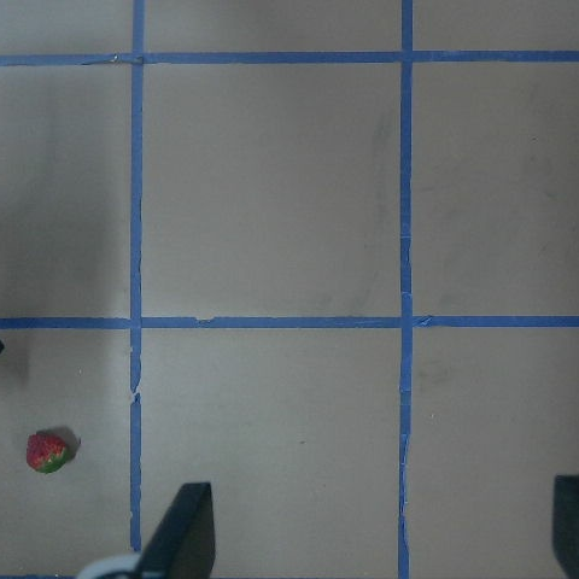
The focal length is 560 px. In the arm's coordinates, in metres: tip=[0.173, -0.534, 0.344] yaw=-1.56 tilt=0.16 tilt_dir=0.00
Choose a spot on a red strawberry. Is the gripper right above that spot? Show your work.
Red strawberry: pixel (47, 449)
Spot straight below the gripper: (355, 375)
Gap right in the image ≈ -0.270 m
Gap up in the image ≈ -0.058 m
Image right, in the arm's axes = (cos(yaw), sin(yaw)) = (cos(-1.56), sin(-1.56)) = (0.011, -1.000)
Image up, in the arm's axes = (-sin(yaw), cos(yaw)) = (1.000, 0.011)
Move = gap right × image right + gap up × image up = -0.270 × (0.011, -1.000) + (-0.058) × (1.000, 0.011) = (-0.061, 0.269) m
New position = tip + move = (0.173, -0.534) + (-0.061, 0.269) = (0.112, -0.265) m
Length of the move = √((-0.061)² + 0.269²) = 0.276 m
Lined up (within 0.02 m)? 0.276 ≥ 0.02, so no
